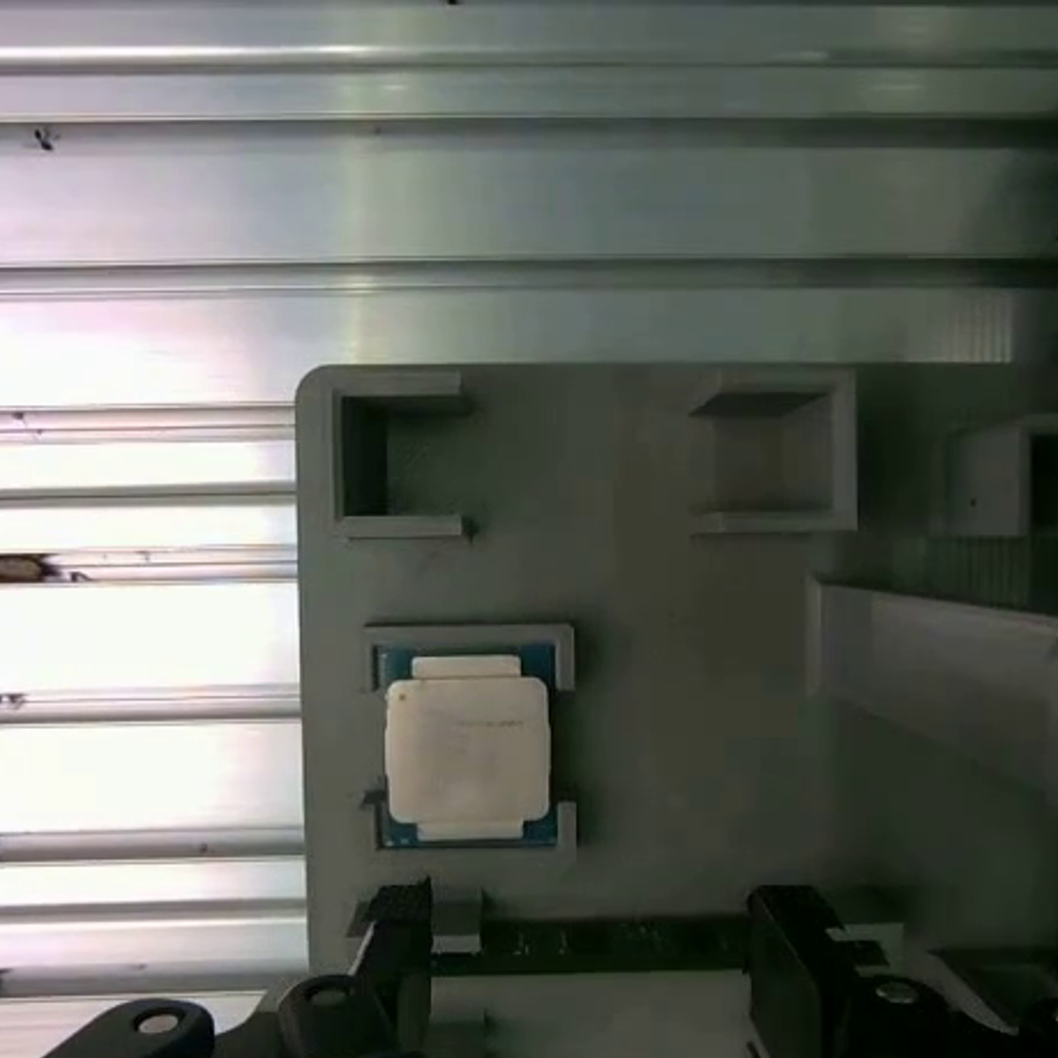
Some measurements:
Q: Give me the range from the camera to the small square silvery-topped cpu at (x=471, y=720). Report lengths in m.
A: about 0.239 metres
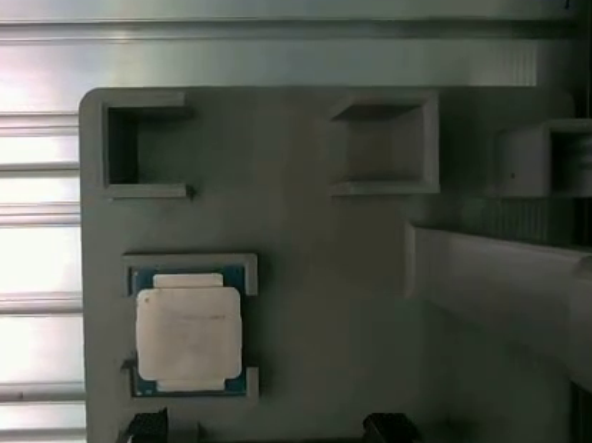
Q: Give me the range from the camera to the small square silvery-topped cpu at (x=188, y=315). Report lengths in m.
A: about 0.232 metres
